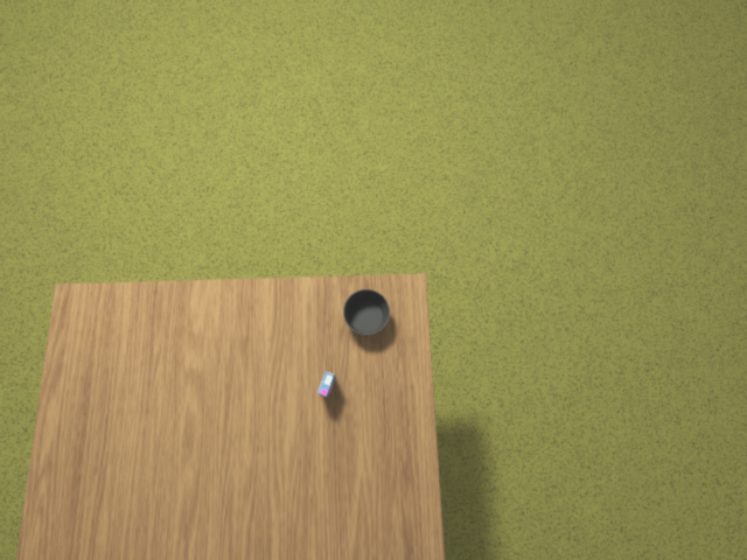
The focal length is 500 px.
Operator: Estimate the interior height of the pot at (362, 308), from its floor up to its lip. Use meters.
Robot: 0.05 m
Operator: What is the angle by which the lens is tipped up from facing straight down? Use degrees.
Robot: 16 deg
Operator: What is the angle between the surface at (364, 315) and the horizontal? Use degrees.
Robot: 0 deg
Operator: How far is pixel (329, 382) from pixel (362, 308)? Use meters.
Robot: 0.20 m
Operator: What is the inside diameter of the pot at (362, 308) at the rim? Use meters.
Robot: 0.10 m
